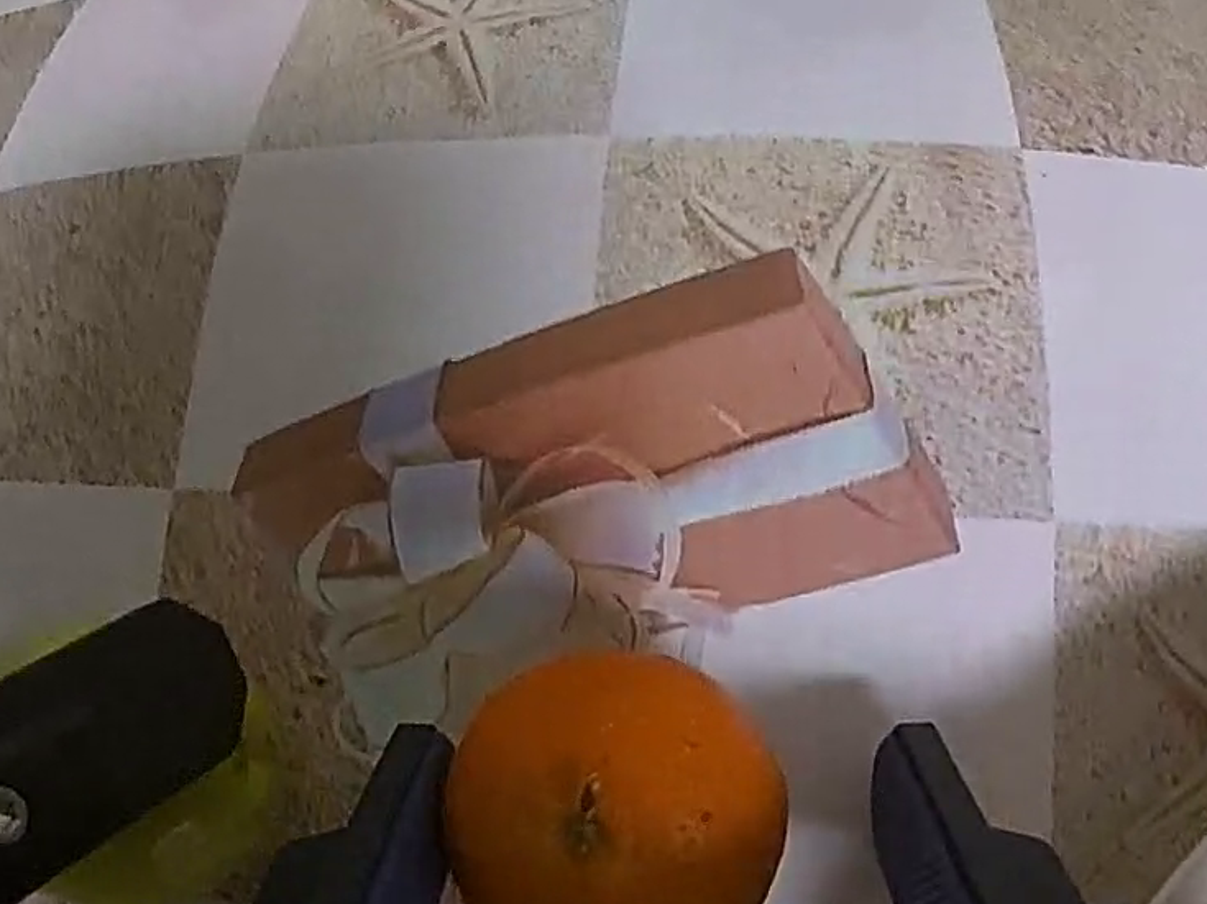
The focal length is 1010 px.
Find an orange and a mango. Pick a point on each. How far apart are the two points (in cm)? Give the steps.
Orange: pixel (614, 817), depth ≈ 9.7 cm
Mango: pixel (166, 840), depth ≈ 11.0 cm
Offset across the image ≈ 5.8 cm
Depth offset = 11.0 - 9.7 = 1.3 cm
Straight-line distance = sqrt(offset across the image^2 + depth offset^2) = sqrt(5.8^2 + 1.3^2) = 5.9 cm
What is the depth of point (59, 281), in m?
0.161
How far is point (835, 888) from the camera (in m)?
0.122
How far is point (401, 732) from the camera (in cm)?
11.0
